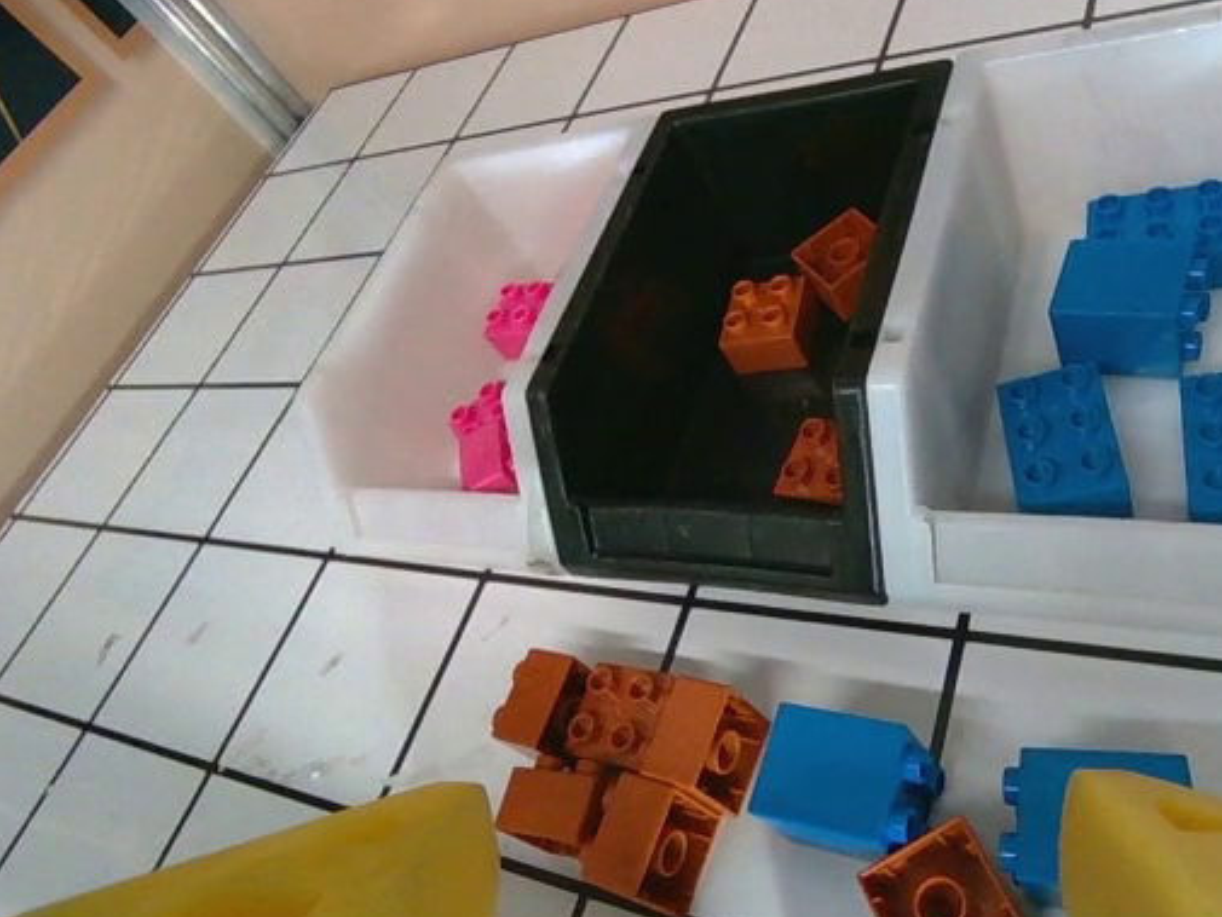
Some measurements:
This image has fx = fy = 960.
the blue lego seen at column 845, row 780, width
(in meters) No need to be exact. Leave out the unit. 0.05
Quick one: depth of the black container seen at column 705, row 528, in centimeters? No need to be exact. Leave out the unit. 30
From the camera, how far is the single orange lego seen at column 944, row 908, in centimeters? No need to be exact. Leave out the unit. 23
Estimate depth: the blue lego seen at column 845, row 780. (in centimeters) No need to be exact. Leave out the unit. 25
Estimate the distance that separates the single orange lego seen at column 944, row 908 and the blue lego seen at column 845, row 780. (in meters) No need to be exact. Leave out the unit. 0.04
